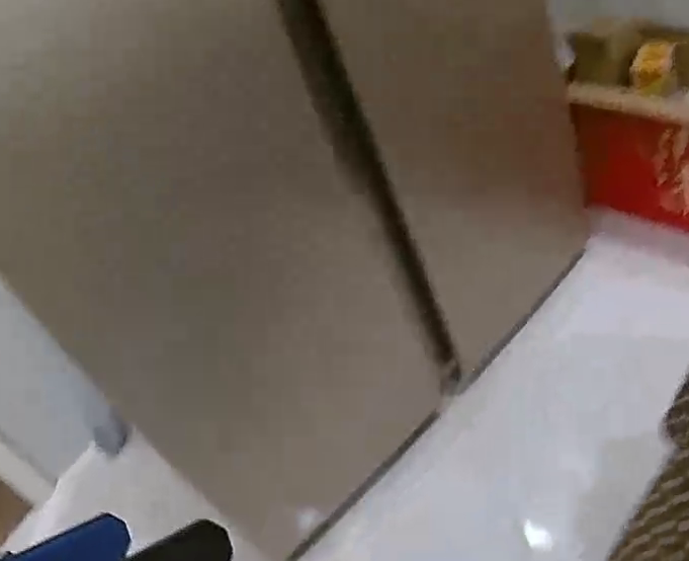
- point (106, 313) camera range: 67 centimetres.
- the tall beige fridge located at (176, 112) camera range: 66 centimetres.
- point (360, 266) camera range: 90 centimetres.
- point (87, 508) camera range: 130 centimetres.
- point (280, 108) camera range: 74 centimetres.
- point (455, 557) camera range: 87 centimetres.
